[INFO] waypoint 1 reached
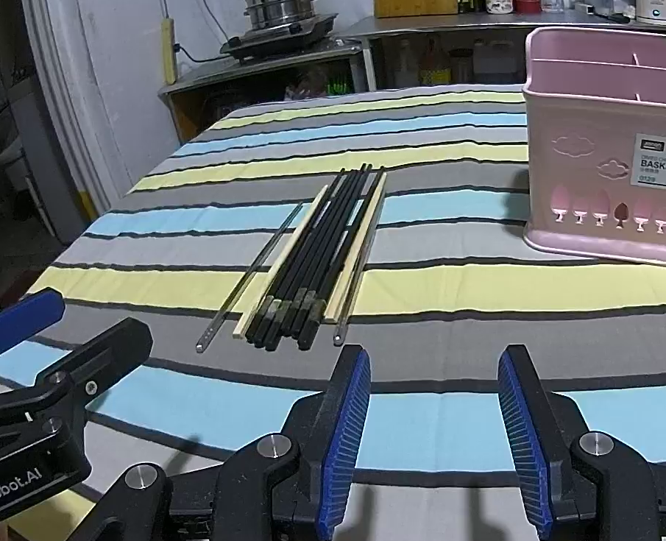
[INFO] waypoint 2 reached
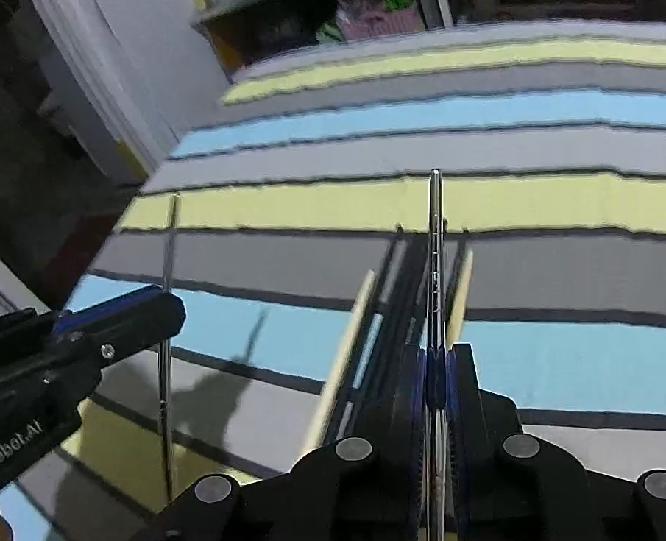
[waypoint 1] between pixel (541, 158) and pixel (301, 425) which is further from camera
pixel (541, 158)
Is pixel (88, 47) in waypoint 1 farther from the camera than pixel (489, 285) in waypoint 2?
yes
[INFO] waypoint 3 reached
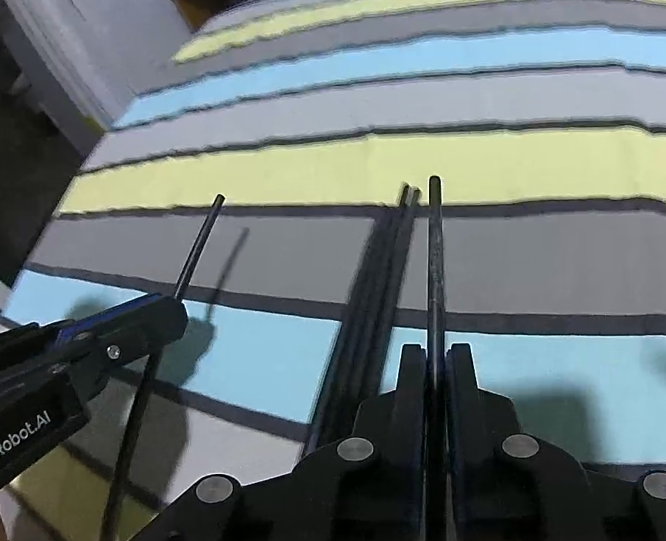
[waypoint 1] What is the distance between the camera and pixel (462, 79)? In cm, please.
approx. 149.4 cm
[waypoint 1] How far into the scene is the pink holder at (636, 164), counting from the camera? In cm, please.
approx. 21.5 cm
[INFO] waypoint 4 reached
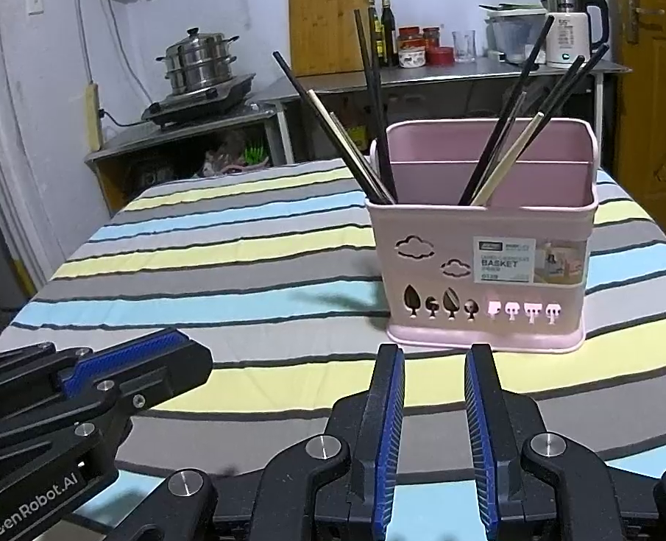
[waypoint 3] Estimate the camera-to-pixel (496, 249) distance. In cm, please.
approx. 16.7 cm
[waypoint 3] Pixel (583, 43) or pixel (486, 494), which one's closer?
pixel (486, 494)
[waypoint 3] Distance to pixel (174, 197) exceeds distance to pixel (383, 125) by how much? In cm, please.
approx. 4.3 cm
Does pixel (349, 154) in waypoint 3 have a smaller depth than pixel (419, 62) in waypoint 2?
yes
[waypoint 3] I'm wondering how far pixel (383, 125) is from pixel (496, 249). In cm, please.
approx. 10.5 cm
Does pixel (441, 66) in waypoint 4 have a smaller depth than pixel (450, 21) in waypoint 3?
no
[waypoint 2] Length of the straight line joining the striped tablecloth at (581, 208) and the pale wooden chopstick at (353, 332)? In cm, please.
approx. 14.5 cm
